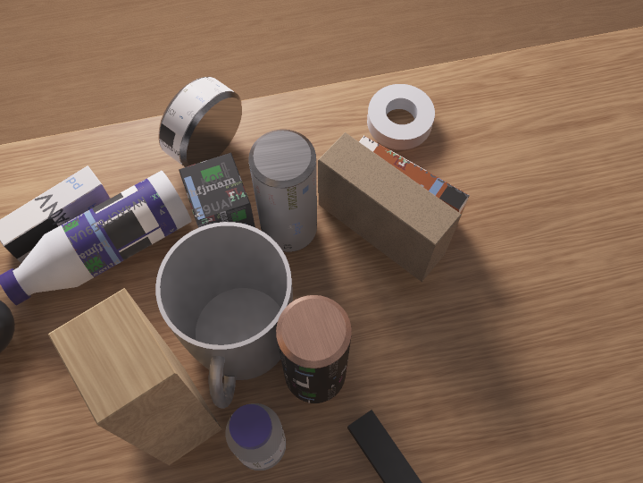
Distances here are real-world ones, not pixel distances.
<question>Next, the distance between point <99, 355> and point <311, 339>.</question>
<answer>~5.7 in</answer>
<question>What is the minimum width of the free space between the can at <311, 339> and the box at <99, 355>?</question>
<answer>~2.6 in</answer>
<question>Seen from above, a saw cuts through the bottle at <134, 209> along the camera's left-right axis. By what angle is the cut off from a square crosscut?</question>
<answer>~56 deg</answer>
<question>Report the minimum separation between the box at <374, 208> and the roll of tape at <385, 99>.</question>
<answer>~2.2 in</answer>
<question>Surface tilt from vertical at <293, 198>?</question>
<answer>~0 deg</answer>
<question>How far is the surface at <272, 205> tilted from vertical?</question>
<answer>~0 deg</answer>
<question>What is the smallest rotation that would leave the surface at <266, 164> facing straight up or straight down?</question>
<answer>~0 deg</answer>
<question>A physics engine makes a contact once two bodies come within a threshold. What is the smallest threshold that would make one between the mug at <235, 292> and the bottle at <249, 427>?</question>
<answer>~0.4 in</answer>
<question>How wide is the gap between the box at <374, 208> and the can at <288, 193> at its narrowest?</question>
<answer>~0.4 in</answer>
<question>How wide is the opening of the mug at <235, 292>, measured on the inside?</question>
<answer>~3.7 in</answer>
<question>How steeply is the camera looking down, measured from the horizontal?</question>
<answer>~66 deg</answer>
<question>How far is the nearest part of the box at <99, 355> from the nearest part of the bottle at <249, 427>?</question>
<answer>~0.5 in</answer>
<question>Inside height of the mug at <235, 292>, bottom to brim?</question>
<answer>~4.8 in</answer>
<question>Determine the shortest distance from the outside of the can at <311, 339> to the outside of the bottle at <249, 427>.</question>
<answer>~1.1 in</answer>
